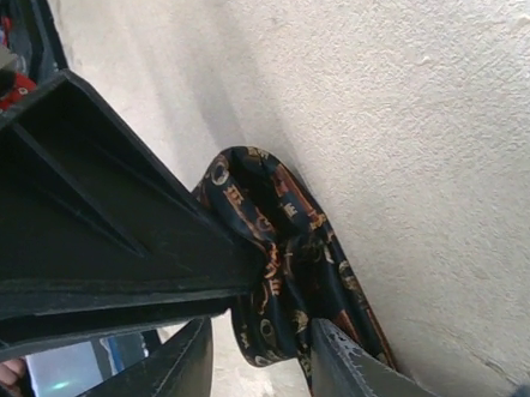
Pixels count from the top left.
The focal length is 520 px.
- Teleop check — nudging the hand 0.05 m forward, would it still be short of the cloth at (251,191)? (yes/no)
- no
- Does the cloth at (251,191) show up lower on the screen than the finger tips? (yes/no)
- no
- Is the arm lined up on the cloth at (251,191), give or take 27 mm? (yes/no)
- yes
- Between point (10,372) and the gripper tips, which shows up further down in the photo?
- point (10,372)
